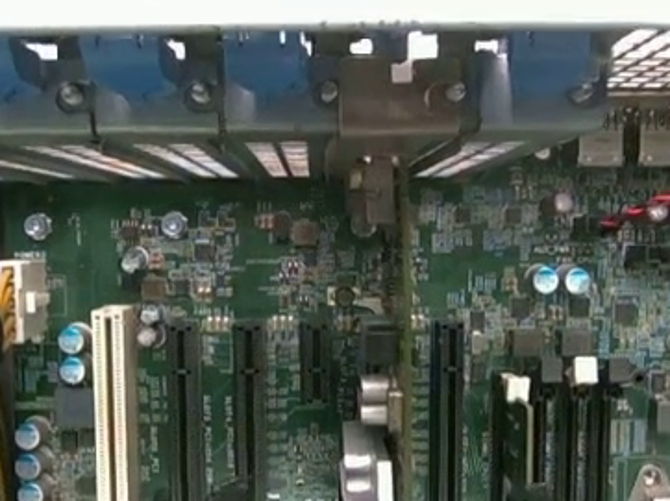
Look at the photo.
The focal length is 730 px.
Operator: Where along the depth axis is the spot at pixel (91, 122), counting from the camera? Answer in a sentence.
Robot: The distance from the camera to the spot at pixel (91, 122) is 11.8 cm.
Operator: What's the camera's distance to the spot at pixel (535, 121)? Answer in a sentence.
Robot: The range from the camera to the spot at pixel (535, 121) is 11.9 cm.
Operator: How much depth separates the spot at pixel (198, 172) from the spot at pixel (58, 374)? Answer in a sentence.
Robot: The distance from the camera to the spot at pixel (58, 374) minus the distance to the spot at pixel (198, 172) comes out to 3.1 cm.
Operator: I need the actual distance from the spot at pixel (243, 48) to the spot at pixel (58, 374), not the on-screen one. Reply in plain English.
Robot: Straight-line distance, the spot at pixel (243, 48) to the spot at pixel (58, 374): 15.7 cm.
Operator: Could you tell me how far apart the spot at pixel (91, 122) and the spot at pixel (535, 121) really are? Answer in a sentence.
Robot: The spot at pixel (91, 122) and the spot at pixel (535, 121) sit about 7.2 cm from each other.
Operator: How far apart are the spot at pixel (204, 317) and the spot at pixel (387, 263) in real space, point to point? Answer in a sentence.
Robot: From the spot at pixel (204, 317) to the spot at pixel (387, 263) it is 6.0 cm.
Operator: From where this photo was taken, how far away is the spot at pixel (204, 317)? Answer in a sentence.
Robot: The distance from the camera to the spot at pixel (204, 317) is 22.7 cm.
